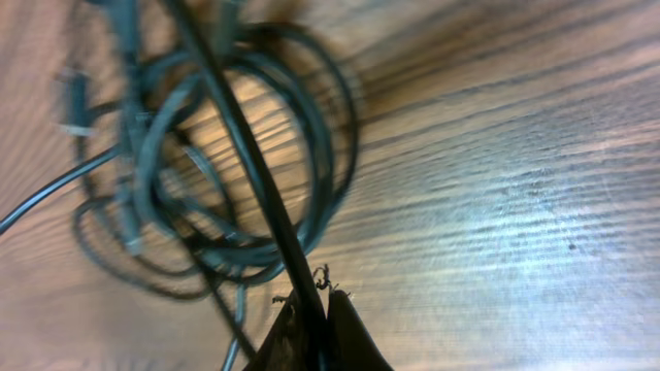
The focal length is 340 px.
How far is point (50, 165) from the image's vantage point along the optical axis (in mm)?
212

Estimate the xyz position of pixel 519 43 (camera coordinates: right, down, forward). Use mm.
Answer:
(56, -41, 97)

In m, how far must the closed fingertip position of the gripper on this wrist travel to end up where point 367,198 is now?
0.057

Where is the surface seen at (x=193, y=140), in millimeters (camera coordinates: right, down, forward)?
(-63, -21, 159)

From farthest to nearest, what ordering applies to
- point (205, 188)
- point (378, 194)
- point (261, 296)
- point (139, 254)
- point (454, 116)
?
point (139, 254)
point (261, 296)
point (205, 188)
point (378, 194)
point (454, 116)

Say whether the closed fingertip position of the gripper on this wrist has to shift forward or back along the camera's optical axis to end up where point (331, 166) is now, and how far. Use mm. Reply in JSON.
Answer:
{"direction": "forward", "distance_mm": 41}

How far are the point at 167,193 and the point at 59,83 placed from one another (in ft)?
0.263

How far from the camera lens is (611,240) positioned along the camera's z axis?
11.4cm

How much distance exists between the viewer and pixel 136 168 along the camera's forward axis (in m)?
0.167

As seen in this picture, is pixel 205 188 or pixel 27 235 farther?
pixel 27 235

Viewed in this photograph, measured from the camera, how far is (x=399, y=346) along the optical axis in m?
0.176

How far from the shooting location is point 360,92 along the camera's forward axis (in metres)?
0.121

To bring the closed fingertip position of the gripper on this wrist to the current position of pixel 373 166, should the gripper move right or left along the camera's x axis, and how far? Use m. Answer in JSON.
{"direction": "right", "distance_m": 0.019}

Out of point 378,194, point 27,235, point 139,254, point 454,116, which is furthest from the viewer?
point 27,235

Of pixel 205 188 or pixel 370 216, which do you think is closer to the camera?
pixel 370 216

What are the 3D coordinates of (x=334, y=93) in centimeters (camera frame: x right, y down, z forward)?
(0.3, -3.4, 12.4)

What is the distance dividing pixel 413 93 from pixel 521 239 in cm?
6.9

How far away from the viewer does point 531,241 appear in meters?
0.124

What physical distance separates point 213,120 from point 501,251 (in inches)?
5.21

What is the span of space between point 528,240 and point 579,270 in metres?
0.021

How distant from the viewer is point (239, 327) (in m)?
0.214

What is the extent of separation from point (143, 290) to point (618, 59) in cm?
28.6

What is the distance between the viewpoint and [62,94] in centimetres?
17.7

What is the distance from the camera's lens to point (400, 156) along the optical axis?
0.415ft

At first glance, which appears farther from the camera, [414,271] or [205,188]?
[205,188]

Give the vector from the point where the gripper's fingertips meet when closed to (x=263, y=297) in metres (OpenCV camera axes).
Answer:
(-0.037, 0.032, 0.102)

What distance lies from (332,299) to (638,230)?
0.347ft
